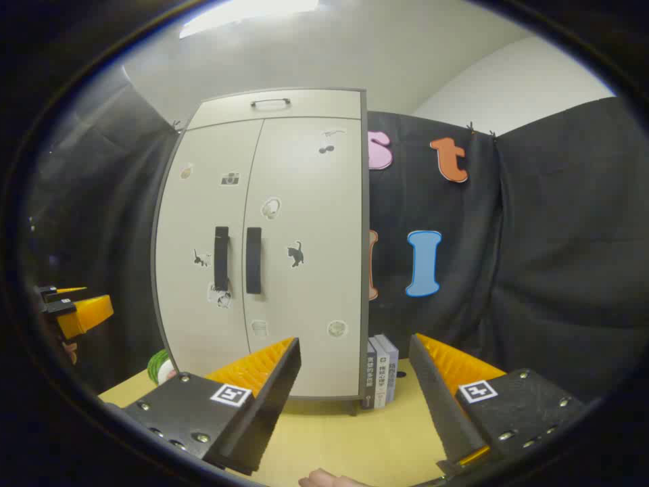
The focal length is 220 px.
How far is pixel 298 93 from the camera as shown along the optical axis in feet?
1.604

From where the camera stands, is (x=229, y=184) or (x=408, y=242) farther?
(x=408, y=242)

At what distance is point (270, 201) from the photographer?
460 millimetres

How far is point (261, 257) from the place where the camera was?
0.450m

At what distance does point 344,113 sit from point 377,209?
46.2 cm

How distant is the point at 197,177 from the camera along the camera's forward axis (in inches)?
18.31

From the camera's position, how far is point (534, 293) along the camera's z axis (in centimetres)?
50.7

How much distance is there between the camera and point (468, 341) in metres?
0.809

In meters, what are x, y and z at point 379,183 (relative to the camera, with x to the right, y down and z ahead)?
(0.221, -0.281, 0.838)

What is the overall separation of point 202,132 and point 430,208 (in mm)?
894

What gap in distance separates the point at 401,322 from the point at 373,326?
12.5 centimetres

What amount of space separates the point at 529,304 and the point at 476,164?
751mm

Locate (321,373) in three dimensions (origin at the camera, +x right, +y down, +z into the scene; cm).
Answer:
(-1.9, 35.5, 43.9)

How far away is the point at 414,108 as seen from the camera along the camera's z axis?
2.013 metres

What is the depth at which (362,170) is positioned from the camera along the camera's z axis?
1.524 ft

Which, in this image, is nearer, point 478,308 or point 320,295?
point 320,295

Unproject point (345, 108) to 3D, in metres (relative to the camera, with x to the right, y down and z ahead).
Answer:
(0.043, -0.421, 0.486)

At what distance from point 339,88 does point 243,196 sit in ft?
1.534

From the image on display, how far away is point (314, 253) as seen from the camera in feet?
1.480

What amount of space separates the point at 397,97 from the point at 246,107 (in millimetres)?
2306

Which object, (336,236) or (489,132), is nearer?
(336,236)
